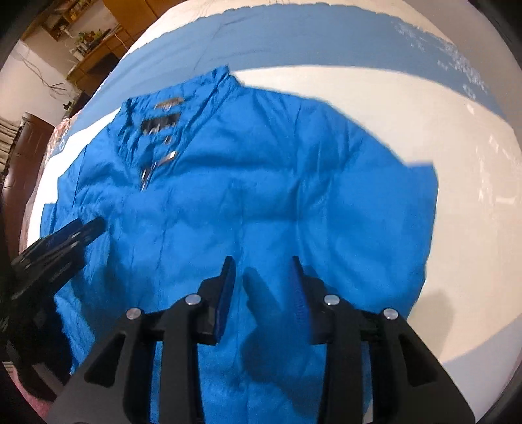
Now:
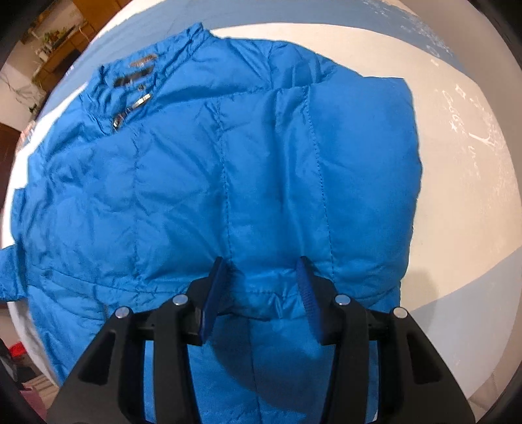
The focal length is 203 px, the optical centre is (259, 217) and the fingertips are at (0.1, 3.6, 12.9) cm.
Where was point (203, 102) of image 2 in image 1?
[227, 182]
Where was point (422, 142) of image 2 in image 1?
[440, 219]
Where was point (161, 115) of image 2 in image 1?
[186, 185]
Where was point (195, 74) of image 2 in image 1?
[220, 139]
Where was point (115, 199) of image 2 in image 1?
[143, 261]
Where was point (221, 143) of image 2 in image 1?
[242, 235]
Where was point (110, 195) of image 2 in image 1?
[139, 257]
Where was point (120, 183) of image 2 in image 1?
[149, 250]
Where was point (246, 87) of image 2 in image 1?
[269, 165]
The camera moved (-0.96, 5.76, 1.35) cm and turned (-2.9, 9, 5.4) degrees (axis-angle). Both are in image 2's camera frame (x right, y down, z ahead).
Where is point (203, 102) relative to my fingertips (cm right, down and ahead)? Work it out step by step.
Match in image 1: (227, 182)
Lens distortion: too large to triangulate
Depth: about 14.3 cm
Right of the camera: about -4.6 cm
Down from the camera: about -9.4 cm
Offset = (right, down, depth) - fingertips = (-4.6, -9.4, 14.3) - (0.1, 3.6, 12.9) = (-4.7, -13.0, 1.4) cm
Between the fingers? no
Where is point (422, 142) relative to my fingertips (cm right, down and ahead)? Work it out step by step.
Match in image 1: (440, 219)
Lens distortion: too large to triangulate
Depth: about 13.6 cm
Right of the camera: about 15.5 cm
Down from the camera: about -7.2 cm
Offset = (right, down, depth) - fingertips = (15.5, -7.2, 13.6) - (0.1, 3.6, 12.9) = (15.4, -10.8, 0.7) cm
Between the fingers? no
